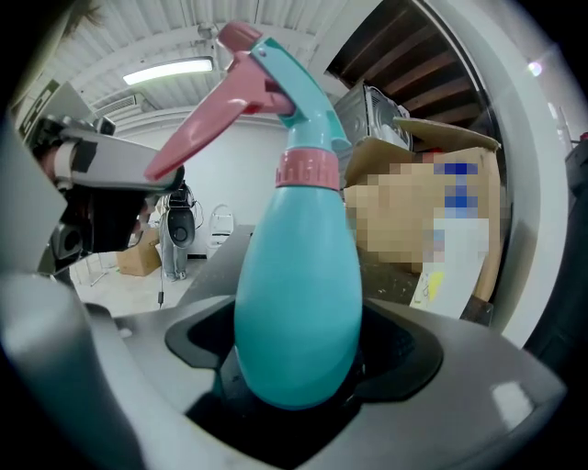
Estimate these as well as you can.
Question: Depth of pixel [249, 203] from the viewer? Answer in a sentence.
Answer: The camera is separated from pixel [249, 203] by 2.368 meters.

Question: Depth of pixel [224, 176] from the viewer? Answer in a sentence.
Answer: The camera is separated from pixel [224, 176] by 2.173 meters.

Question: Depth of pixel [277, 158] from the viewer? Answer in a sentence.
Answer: The camera is separated from pixel [277, 158] by 2.376 meters.

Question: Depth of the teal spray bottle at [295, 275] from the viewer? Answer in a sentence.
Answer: The camera is separated from the teal spray bottle at [295, 275] by 0.049 meters.

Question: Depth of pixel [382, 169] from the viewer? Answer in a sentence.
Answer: The camera is separated from pixel [382, 169] by 0.585 meters.

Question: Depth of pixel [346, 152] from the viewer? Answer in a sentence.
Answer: The camera is separated from pixel [346, 152] by 0.930 meters.

